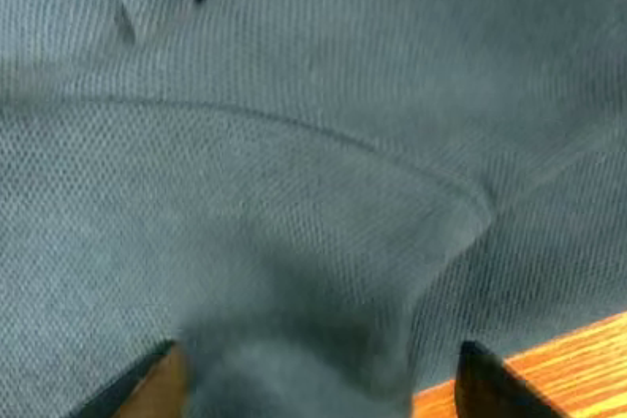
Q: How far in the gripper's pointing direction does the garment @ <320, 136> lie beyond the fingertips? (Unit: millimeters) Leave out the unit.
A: 31
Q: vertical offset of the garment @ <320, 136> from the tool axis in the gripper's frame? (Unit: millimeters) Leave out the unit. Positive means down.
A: -34
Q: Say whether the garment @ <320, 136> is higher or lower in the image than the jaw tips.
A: Higher.
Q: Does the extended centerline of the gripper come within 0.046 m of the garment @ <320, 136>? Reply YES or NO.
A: YES.
